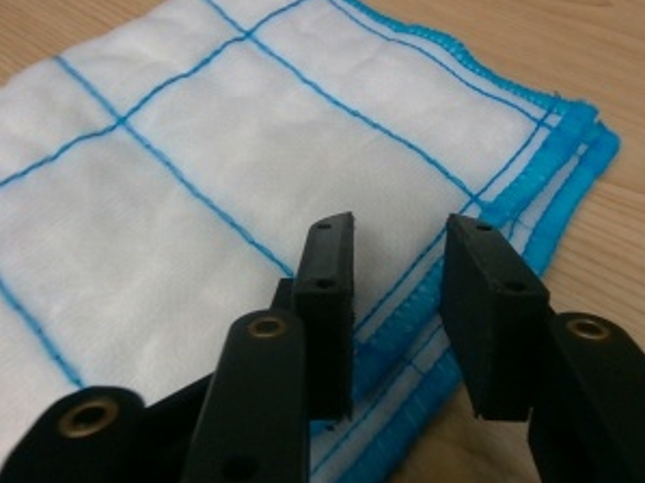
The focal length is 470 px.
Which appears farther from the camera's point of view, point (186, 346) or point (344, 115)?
point (344, 115)

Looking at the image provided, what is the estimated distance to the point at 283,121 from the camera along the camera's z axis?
144 mm

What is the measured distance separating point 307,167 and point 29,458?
9.8 cm

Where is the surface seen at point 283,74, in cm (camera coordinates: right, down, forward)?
(-1.2, -5.5, 15.4)

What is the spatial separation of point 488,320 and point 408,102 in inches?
3.64

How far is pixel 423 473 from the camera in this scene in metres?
0.094

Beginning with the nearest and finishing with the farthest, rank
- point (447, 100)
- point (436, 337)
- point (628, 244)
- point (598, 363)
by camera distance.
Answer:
point (598, 363) < point (436, 337) < point (628, 244) < point (447, 100)

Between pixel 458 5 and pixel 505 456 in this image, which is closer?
pixel 505 456

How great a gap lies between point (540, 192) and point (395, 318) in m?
0.060

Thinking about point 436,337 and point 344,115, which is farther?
point 344,115

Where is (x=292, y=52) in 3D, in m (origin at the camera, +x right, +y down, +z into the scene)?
(-0.010, -0.064, 0.159)

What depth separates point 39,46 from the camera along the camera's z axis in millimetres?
170

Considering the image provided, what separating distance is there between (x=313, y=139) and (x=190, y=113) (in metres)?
0.041

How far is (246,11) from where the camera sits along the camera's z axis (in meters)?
0.172

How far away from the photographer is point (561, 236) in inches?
4.63

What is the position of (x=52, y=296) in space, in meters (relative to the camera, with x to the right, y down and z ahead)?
(-0.066, 0.013, 0.119)

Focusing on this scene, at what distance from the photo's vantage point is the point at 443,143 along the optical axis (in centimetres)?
13.5

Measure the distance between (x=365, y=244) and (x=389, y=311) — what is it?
2.0 cm

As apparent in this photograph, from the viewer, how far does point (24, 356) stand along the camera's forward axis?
11.2cm

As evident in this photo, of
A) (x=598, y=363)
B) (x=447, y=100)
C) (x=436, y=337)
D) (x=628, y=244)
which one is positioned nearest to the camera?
(x=598, y=363)

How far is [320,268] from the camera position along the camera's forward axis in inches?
3.06

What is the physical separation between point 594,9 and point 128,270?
176 millimetres

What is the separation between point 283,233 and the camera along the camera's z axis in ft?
0.400
